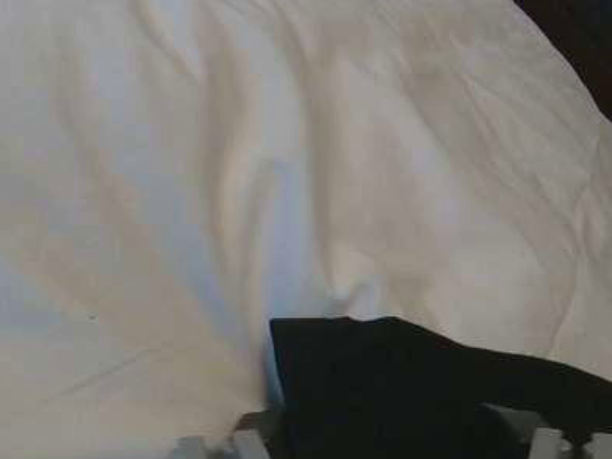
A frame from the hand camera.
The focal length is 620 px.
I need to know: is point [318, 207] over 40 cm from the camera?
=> No.
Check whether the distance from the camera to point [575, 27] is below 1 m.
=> No.
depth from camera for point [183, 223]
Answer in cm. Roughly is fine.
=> 20 cm.
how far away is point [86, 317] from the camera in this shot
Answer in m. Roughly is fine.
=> 0.16 m.
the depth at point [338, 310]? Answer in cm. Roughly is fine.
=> 23 cm.
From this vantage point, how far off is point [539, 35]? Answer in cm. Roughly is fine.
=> 122 cm.
